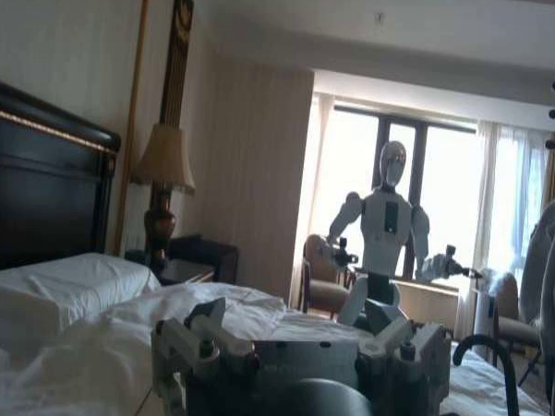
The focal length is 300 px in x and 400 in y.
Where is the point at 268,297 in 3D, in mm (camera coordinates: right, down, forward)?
(-48, 354, 1588)

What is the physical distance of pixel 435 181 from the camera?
4563mm

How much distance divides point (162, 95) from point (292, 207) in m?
1.705

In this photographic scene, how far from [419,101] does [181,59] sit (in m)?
2.875

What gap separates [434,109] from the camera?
393.0 centimetres

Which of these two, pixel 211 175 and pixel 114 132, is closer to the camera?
pixel 114 132

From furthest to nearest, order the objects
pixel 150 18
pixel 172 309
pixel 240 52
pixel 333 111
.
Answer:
pixel 333 111 > pixel 240 52 > pixel 150 18 > pixel 172 309

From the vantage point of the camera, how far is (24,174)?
1261 millimetres

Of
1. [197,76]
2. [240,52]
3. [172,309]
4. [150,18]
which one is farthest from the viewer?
[240,52]

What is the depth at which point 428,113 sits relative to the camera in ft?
14.897

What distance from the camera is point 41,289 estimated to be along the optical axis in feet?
3.314

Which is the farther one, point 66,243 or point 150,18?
point 150,18

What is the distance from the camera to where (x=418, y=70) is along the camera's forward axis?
10.946 feet

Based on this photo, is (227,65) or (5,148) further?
(227,65)

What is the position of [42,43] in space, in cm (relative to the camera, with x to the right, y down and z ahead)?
(-103.5, -54.2, 132.3)

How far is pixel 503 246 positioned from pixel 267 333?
437.9 centimetres

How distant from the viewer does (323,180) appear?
14.815ft

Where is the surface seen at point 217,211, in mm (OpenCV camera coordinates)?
(-701, 30, 3529)

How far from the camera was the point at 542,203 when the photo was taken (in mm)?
4056

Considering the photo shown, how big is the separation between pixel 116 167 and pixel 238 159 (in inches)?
69.69

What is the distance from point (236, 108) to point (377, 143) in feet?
7.386

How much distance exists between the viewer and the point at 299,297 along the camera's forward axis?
3.618 metres

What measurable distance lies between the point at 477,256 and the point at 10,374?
4898mm
